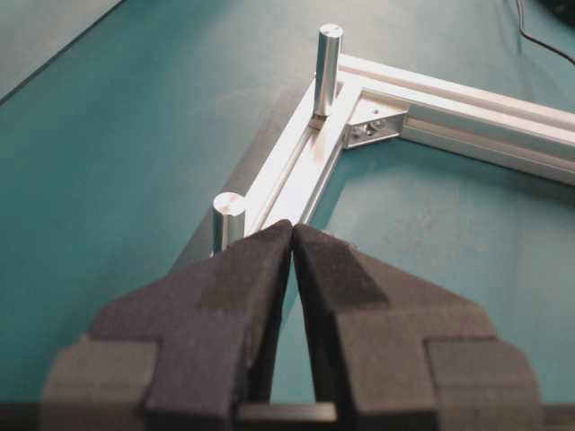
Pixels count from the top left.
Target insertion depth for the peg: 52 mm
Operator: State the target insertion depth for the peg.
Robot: 52 mm
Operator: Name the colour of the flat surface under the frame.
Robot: Dark teal green
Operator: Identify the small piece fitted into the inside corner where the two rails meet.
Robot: It is a corner bracket joining the two rails.
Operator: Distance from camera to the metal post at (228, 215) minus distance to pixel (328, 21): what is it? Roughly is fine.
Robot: approx. -268 mm
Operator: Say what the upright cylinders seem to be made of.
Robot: Shiny metal
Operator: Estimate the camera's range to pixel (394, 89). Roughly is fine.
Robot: approx. 360 mm
